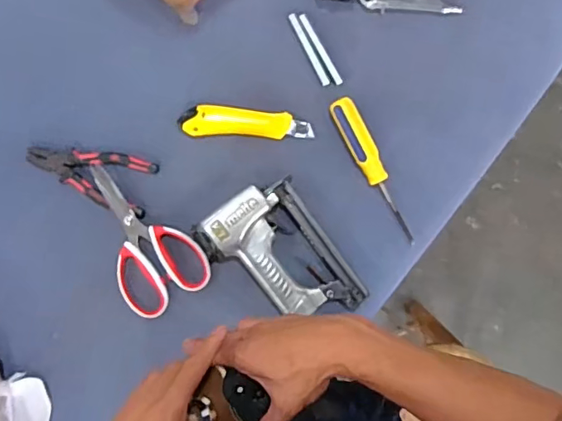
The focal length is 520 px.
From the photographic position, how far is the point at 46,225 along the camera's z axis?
2.131 ft

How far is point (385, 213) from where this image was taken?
647mm

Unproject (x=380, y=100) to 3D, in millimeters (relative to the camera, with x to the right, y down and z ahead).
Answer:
(128, -140, 661)

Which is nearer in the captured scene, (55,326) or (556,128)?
(55,326)

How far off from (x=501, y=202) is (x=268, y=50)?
1.01 metres

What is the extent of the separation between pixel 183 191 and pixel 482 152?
0.38 meters

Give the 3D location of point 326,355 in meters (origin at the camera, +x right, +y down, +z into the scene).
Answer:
(0.037, 0.117, 0.419)

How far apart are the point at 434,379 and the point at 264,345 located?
0.14 m

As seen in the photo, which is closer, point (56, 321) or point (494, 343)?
point (56, 321)

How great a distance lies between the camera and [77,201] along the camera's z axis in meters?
0.64

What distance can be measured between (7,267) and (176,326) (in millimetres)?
228

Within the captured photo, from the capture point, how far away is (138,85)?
2.173 ft

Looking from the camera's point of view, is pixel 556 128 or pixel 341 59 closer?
pixel 341 59

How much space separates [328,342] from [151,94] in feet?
1.32

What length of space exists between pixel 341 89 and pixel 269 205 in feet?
0.59

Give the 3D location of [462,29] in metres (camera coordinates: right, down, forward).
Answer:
(0.235, -0.234, 0.668)

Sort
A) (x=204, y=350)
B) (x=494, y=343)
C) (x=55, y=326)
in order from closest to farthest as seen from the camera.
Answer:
(x=204, y=350) → (x=55, y=326) → (x=494, y=343)

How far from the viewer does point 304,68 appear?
2.178 feet

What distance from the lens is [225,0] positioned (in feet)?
2.14

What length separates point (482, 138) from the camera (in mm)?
665

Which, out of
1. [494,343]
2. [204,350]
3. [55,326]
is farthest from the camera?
[494,343]

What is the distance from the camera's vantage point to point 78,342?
623mm

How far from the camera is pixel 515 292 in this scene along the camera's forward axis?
1433mm
